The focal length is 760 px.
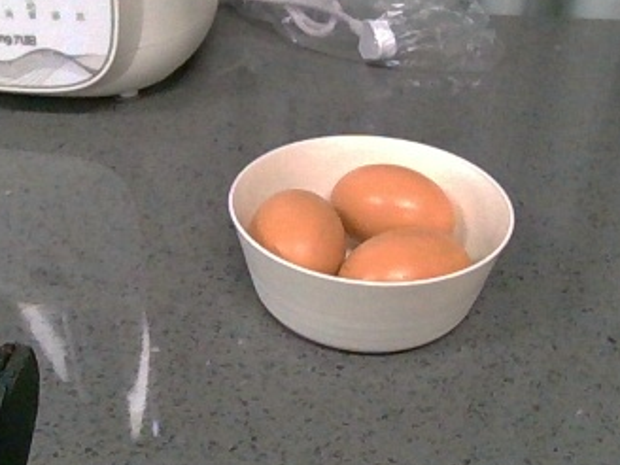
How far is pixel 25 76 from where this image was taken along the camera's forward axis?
458 millimetres

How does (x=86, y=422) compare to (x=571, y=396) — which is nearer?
(x=86, y=422)

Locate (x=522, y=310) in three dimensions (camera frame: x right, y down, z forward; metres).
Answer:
(0.092, 0.034, 0.334)

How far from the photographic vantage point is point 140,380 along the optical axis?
28.8 centimetres

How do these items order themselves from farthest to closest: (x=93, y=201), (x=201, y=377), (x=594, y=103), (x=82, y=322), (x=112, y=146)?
(x=594, y=103), (x=112, y=146), (x=93, y=201), (x=82, y=322), (x=201, y=377)

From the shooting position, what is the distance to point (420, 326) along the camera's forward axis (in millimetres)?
294

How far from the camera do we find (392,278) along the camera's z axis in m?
0.284

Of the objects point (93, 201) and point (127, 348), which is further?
point (93, 201)

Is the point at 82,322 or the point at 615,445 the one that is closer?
the point at 615,445

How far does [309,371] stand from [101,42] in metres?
0.259

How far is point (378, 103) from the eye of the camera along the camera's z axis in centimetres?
52.1

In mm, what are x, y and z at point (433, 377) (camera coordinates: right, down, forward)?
(48, 56, 297)

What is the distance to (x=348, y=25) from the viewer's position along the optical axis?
60.5 centimetres

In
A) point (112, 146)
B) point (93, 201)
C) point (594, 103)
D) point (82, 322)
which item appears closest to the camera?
point (82, 322)

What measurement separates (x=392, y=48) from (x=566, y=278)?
0.273m

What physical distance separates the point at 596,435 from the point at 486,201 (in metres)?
0.105

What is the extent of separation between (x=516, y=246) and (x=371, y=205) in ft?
0.287

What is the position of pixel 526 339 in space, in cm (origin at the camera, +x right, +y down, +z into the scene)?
(8.9, 4.4, 31.8)

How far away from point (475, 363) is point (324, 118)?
9.36 inches

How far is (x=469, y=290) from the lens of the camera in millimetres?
292

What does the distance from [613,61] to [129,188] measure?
41.0 cm

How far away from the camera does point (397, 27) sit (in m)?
0.571

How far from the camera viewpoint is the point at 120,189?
0.410 meters
